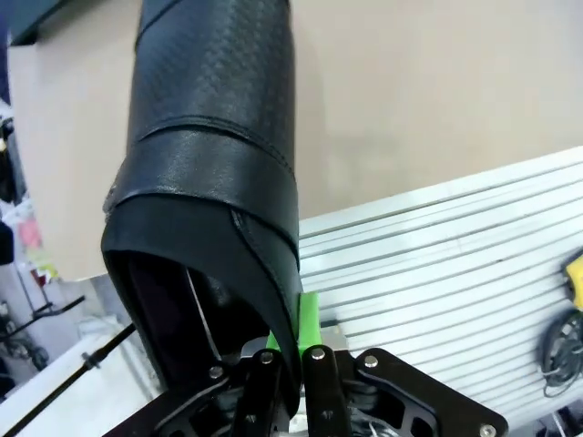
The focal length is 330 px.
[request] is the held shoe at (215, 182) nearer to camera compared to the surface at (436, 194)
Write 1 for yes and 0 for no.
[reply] 1
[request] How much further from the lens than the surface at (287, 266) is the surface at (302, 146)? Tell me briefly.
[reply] The surface at (302, 146) is farther by 227 mm.
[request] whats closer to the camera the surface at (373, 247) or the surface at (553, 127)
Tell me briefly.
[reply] The surface at (553, 127) is nearer.
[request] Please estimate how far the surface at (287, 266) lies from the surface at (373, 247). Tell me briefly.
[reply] About 402 mm.
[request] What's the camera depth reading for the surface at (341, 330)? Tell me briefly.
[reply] 523 mm or so.
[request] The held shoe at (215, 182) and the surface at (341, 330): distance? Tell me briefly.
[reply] Just about 481 mm.
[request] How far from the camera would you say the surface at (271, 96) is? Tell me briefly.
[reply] Estimated at 114 mm.
